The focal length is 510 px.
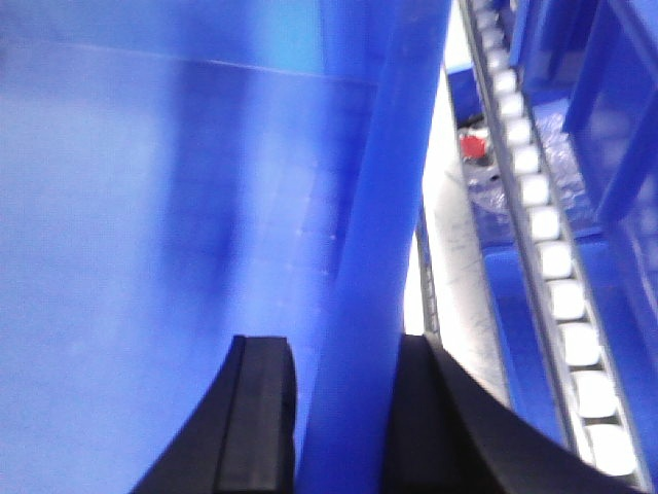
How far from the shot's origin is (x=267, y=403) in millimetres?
85

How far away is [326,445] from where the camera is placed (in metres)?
0.086

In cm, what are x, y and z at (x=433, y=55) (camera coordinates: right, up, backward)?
(3.0, 4.9, -14.3)

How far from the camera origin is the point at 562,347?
0.354 meters

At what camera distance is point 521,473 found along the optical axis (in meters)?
0.065

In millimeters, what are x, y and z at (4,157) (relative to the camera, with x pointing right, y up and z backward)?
(-228, 50, -357)

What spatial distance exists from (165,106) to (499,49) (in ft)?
1.211

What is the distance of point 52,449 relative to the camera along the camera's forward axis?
0.859 ft

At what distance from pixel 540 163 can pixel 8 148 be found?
42.3 centimetres

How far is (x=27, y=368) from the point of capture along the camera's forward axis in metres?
0.284

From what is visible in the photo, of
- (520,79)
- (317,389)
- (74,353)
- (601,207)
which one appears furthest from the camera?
(520,79)

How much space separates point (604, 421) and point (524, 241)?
5.59 inches

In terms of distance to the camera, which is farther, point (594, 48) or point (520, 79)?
point (520, 79)

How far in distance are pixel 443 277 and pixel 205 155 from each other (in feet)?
0.605

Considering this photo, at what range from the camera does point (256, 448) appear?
0.247 ft

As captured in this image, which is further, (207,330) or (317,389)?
(207,330)

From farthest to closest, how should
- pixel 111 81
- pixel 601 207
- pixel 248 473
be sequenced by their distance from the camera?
pixel 601 207 > pixel 111 81 > pixel 248 473

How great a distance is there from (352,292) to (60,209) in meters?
0.266

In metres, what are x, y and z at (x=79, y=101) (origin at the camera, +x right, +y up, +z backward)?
(-0.154, 0.079, -0.315)

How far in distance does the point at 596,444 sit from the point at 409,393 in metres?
0.291

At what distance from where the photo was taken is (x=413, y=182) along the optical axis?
0.119m

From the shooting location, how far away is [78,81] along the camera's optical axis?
0.326 meters

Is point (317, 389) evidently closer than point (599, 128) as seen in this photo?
Yes
